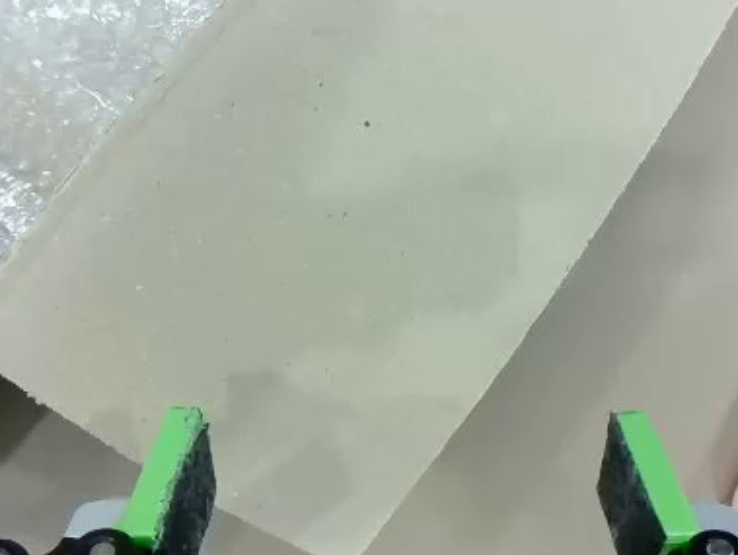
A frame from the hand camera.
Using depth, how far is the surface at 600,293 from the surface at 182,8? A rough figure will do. Around 185 mm.
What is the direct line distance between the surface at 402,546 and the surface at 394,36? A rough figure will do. Around 177 mm.
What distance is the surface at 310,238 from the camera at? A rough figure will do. Around 170 mm.
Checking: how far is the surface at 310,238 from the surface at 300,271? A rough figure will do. Around 8 mm.
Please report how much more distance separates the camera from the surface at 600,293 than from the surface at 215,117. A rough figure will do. Around 104 mm.
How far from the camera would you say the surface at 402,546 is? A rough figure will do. Around 246 mm.
